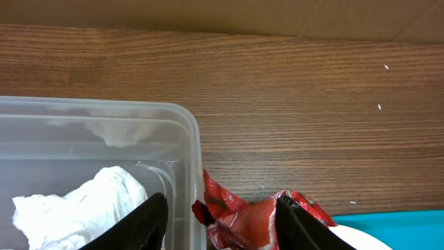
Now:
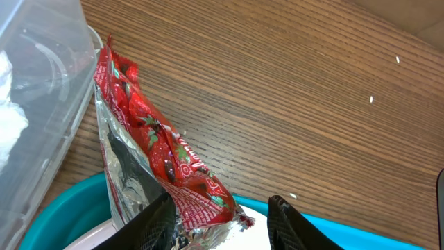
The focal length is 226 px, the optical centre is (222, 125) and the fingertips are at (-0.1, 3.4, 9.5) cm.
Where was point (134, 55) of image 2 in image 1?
[210, 147]
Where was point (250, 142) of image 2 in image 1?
[307, 175]
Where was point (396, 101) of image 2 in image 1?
[399, 99]
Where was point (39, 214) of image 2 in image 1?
out of view
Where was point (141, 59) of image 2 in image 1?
[215, 148]
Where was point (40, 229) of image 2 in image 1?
out of view
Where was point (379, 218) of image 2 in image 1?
[426, 196]
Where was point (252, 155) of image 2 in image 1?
[312, 184]
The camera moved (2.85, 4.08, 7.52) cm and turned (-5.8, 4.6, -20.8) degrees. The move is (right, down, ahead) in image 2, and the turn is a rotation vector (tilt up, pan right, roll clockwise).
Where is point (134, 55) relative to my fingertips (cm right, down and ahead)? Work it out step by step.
In image 1: (210, 147)
Lens distortion: small
Corrected for the turn = (210, 147) rotated by (5.8, -4.6, 20.8) degrees = (189, 116)
Parallax in y = 116 - 55 = 61 px
Pixels from centre = 116 - 125 = -9 px
Depth = (focal length × move down - pixels from centre × move ahead) / parallax = (226 × 4.08 - (-9) × 7.52) / 61 = (922.08 - (-67.68)) / 61 = 989.76 / 61 = 16.2 cm
Right of the camera = (x - centre x) × depth / focal length = (134 - 222) × 16.2 / 226 = -6.3 cm
Down from the camera = (y - centre y) × depth / focal length = (55 - 125) × 16.2 / 226 = -5.0 cm
Offset = (right, down, depth) - fingertips = (-6.3, -5.0, 16.2) - (-0.1, 3.4, 9.5) = (-6.2, -8.4, 6.7) cm
Is that point where the fingertips would close? no
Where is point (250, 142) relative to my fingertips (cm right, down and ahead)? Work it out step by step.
In image 1: (307, 175)
Lens distortion: small
Corrected for the turn = (307, 175) rotated by (5.8, -4.6, 20.8) degrees = (268, 173)
Parallax in y = 173 - 142 = 31 px
Pixels from centre = 173 - 125 = 48 px
Depth = (focal length × move down - pixels from centre × move ahead) / parallax = (226 × 4.08 - 48 × 7.52) / 31 = (922.08 - 360.96) / 31 = 561.12 / 31 = 18.1 cm
Right of the camera = (x - centre x) × depth / focal length = (250 - 222) × 18.1 / 226 = 2.2 cm
Down from the camera = (y - centre y) × depth / focal length = (142 - 125) × 18.1 / 226 = 1.4 cm
Offset = (right, down, depth) - fingertips = (2.2, 1.4, 18.1) - (-0.1, 3.4, 9.5) = (2.3, -2.0, 8.6) cm
Is that point where the fingertips would close? no
